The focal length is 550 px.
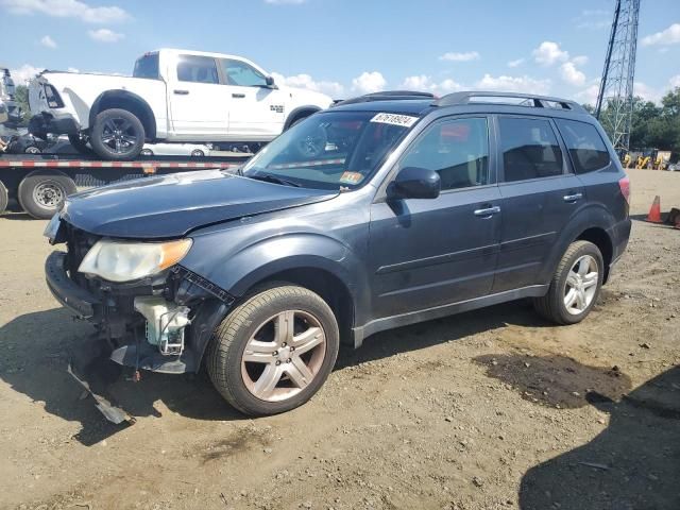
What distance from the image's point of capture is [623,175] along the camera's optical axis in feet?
16.8

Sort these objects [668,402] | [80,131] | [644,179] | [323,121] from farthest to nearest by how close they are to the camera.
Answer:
1. [644,179]
2. [80,131]
3. [323,121]
4. [668,402]

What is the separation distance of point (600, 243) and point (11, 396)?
4828 millimetres

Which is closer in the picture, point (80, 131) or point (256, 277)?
point (256, 277)

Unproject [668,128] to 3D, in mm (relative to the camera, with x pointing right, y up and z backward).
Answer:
(38329, 14799, -64312)

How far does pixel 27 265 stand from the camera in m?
6.48

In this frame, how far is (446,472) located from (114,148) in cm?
882

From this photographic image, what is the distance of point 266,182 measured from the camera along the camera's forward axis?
12.4ft

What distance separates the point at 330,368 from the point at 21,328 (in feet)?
8.87

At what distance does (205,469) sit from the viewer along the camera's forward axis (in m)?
2.76

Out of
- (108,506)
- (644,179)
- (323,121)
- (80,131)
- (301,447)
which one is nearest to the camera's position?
(108,506)

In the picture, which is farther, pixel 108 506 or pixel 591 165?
pixel 591 165

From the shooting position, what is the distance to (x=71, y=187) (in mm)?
9961

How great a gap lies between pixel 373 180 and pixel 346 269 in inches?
24.3

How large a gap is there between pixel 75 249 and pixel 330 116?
6.90ft

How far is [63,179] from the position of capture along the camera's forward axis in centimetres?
990

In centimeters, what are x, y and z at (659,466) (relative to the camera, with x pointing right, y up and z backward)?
(166, -110, -286)

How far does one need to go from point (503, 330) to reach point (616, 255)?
4.48 feet

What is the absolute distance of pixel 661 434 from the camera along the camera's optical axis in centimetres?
320

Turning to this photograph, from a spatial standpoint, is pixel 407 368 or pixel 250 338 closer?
pixel 250 338

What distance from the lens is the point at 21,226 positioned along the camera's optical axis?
358 inches

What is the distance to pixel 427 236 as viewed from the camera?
3.69 metres

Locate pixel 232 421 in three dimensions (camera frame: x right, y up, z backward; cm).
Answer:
(-63, -97, -321)
